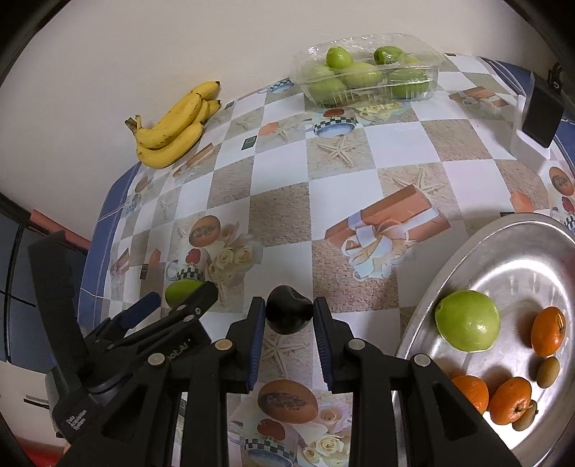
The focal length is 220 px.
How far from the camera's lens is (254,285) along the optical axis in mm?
198

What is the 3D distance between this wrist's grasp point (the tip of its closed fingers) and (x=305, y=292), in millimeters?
48

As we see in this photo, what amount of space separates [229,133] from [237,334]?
1.048 feet

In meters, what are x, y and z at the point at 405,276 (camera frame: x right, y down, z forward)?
(0.088, 0.021, 0.146)

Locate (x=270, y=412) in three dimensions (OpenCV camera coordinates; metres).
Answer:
(-0.014, 0.141, 0.149)

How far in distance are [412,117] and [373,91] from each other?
5.5 cm

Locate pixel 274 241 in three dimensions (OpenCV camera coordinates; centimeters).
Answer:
(-1.1, -0.5, 20.4)

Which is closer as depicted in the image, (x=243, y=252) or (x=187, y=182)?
(x=243, y=252)

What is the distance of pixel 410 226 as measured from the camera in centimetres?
15.5

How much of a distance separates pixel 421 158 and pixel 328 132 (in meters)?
0.11

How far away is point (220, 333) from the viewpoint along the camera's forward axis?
0.644 ft

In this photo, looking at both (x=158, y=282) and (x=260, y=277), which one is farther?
(x=158, y=282)

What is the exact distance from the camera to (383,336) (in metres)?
0.14

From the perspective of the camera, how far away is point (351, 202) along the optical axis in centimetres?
18.3

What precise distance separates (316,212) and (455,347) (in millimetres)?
157

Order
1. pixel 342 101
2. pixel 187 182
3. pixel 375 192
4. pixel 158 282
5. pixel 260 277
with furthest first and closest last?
pixel 187 182 > pixel 158 282 > pixel 342 101 > pixel 260 277 > pixel 375 192

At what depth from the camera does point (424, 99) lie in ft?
0.60

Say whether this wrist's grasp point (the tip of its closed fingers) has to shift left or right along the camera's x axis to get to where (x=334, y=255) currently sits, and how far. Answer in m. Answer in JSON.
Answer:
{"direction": "right", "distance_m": 0.038}

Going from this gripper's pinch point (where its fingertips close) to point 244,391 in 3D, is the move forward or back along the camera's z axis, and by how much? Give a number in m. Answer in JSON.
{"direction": "back", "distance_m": 0.063}

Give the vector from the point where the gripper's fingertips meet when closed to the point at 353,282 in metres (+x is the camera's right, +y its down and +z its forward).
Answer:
(0.050, -0.009, 0.033)

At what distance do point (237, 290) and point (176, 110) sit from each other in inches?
13.35

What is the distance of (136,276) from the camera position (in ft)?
0.96

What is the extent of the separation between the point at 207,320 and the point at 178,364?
0.15 metres

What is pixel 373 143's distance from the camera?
19.3 cm

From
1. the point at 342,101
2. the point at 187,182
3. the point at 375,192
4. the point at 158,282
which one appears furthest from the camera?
the point at 187,182

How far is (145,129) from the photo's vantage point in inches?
12.98
